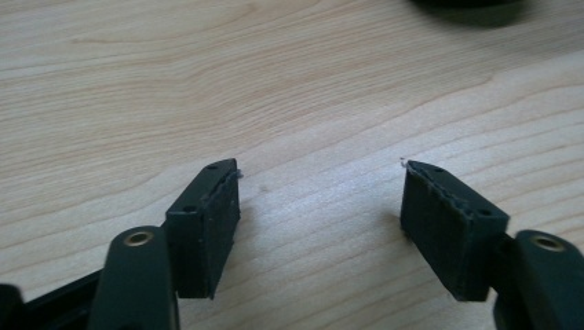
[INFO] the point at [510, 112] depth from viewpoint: 5.2 inches
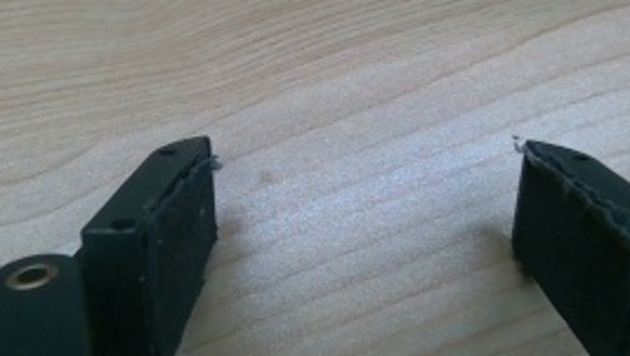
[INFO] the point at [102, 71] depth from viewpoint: 5.0 inches
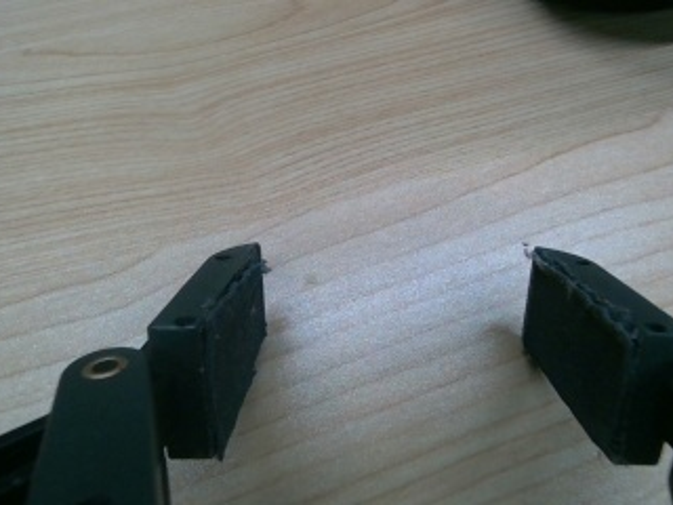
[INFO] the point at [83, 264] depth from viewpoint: 4.7 inches
